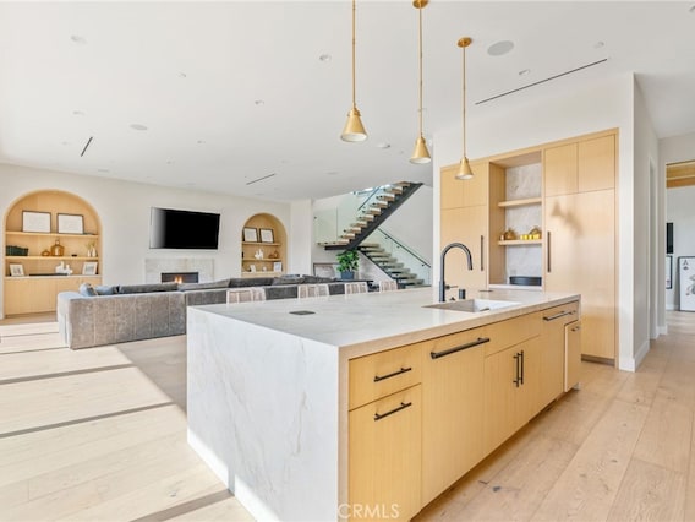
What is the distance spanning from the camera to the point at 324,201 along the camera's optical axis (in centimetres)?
1285

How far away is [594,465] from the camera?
205cm

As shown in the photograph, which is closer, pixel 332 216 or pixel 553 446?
pixel 553 446

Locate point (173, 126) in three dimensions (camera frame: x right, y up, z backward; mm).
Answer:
(-2472, 1901, -5376)

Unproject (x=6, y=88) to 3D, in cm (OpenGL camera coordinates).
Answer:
(-374, 189, -419)

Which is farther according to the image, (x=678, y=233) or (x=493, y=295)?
(x=678, y=233)

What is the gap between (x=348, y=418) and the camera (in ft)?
4.10

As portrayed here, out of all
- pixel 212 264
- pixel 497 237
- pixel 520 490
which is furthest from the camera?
pixel 212 264

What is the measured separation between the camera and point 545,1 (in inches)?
110

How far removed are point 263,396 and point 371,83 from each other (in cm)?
358

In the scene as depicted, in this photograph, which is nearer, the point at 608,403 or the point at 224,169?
the point at 608,403

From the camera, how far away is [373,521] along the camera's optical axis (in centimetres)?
133

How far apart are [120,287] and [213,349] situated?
4571mm

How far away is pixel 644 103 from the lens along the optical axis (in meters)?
4.44

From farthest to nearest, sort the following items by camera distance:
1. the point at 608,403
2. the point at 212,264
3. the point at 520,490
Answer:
1. the point at 212,264
2. the point at 608,403
3. the point at 520,490

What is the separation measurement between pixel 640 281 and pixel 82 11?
19.6 feet

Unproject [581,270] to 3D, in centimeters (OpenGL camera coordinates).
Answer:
(267, -10, -425)

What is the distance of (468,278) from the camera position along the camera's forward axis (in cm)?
529

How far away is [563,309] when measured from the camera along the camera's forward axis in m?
2.87

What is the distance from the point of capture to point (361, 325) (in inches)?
63.4

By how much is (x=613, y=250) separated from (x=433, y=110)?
2633mm

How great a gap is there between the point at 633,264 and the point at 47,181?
10225 mm

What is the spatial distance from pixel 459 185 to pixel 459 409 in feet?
13.5
